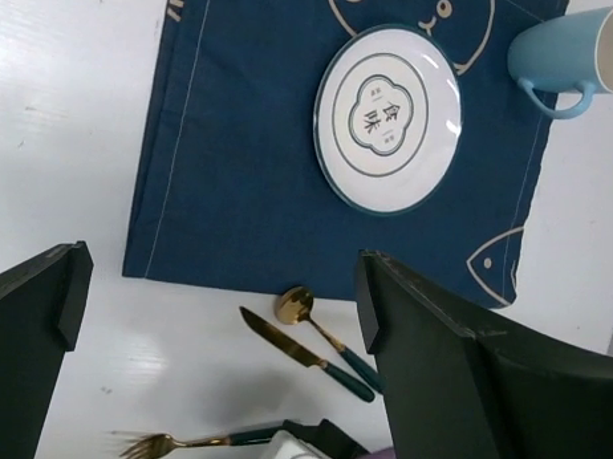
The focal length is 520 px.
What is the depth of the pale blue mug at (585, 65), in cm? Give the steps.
Real size ≈ 8.4 cm
Opposite edges: (561, 17), (599, 92)
Size in the image = √((599 - 561)² + (92 - 17)²) = 84 px
Distance from the camera = focal length × real size / size in the image = 520 × 8.4 / 84 = 52.0 cm
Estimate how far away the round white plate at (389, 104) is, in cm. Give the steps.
Real size ≈ 17.6 cm
Opposite edges: (388, 28), (388, 212)
Size in the image = 212 - 28 = 184 px
Distance from the camera = focal length × real size / size in the image = 520 × 17.6 / 184 = 49.7 cm
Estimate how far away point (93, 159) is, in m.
0.399
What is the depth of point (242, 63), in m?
0.436
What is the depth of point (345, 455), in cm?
39.9
